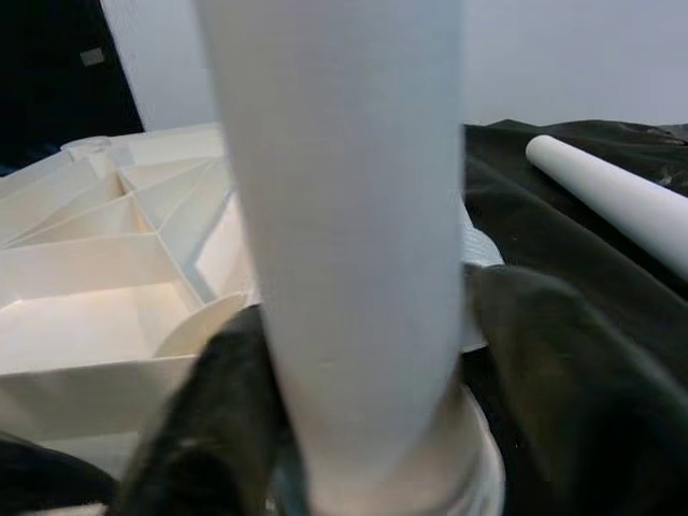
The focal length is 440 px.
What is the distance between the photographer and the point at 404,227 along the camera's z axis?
2.49 inches

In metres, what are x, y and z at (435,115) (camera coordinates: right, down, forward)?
(0.013, -0.019, 0.061)

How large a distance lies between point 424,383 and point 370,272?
2.6 cm

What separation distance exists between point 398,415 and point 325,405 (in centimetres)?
1.3

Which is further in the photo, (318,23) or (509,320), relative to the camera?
(509,320)

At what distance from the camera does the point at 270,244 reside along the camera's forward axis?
0.212 feet

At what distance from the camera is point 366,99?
0.056m

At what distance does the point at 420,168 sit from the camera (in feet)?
0.202

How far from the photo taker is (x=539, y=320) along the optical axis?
0.068 meters

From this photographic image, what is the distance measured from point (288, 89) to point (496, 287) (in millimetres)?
52

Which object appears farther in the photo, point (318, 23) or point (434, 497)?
point (434, 497)

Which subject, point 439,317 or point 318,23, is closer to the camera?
point 318,23

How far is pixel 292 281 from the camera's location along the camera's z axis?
0.066 metres

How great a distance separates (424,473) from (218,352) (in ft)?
0.151

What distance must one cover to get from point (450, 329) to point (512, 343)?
11 mm

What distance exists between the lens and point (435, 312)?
73 millimetres

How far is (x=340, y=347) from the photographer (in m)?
0.069

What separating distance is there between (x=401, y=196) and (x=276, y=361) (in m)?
0.036

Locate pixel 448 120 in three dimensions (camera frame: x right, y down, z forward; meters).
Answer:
(0.015, -0.019, 0.063)

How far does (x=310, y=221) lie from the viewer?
6.1 cm

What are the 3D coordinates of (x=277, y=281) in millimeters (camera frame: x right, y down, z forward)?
(-10, 4, 67)
